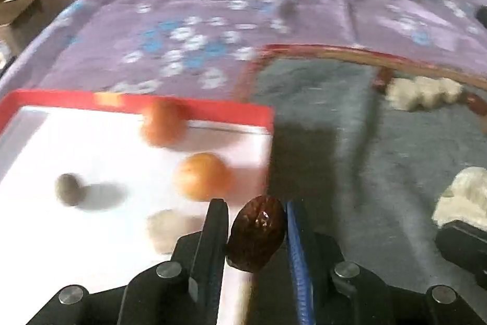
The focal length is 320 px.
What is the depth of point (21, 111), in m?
0.266
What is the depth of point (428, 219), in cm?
20.2
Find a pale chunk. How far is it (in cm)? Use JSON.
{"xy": [170, 229], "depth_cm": 17.7}
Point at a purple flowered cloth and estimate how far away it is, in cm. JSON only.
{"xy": [207, 22], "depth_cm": 36.0}
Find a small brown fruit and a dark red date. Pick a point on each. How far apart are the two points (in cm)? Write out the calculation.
Small brown fruit: pixel (69, 188), depth ≈ 19.1 cm
Dark red date: pixel (257, 233), depth ≈ 11.1 cm
Gap across the image ≈ 12.7 cm
Depth gap = 19.1 − 11.1 = 8.0 cm
Distance = √(gap across the image² + depth gap²) = √(12.7² + 8.0²) = 15.0 cm
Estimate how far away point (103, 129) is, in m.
0.251
